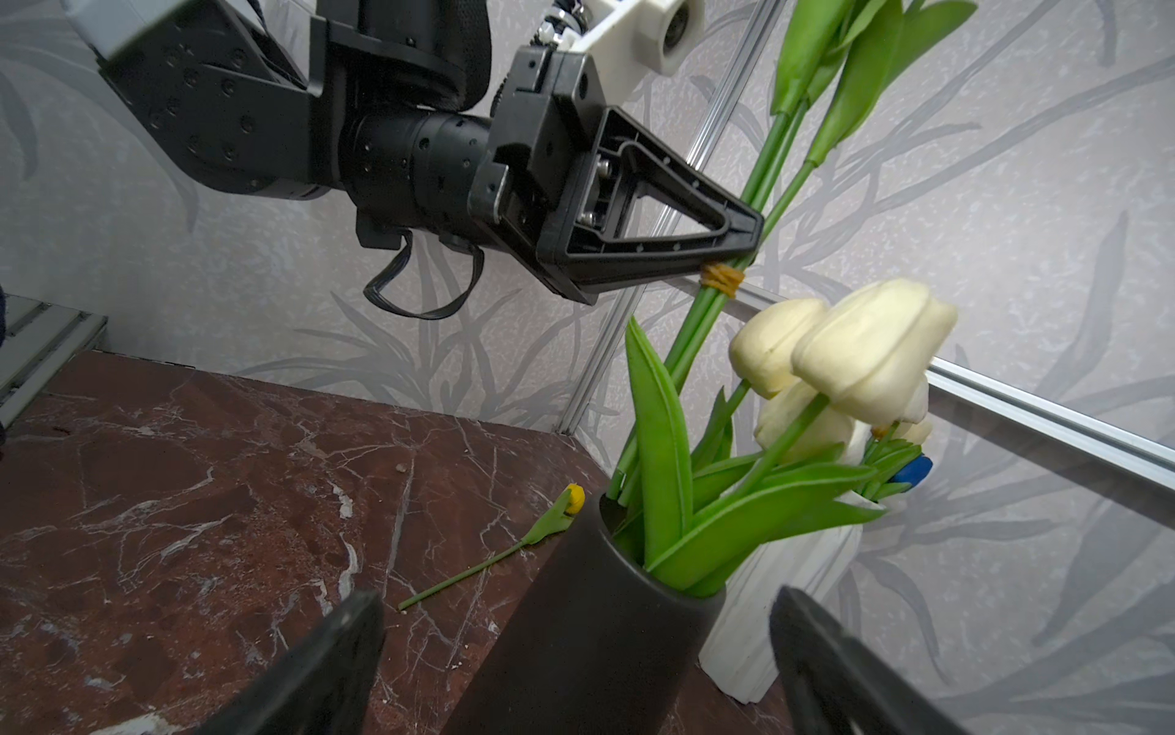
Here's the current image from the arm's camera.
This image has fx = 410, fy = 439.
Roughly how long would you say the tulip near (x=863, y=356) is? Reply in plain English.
Somewhere around 4.8 centimetres.

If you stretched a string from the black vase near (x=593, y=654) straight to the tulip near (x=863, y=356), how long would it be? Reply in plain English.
Somewhere around 14.6 centimetres.

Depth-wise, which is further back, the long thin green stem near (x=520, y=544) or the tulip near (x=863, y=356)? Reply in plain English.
The long thin green stem is further away.

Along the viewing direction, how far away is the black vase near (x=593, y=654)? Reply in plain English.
The black vase near (x=593, y=654) sits about 16.8 centimetres away.

